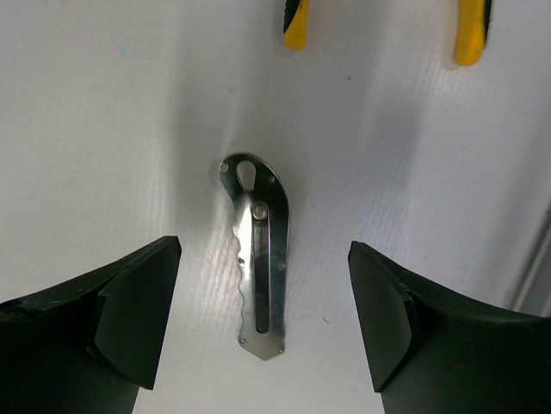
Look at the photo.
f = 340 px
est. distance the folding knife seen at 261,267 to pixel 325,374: 9.1 centimeters
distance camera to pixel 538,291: 21.4 centimeters
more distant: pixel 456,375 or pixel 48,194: pixel 48,194
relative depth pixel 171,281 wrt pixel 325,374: -8.8 centimeters
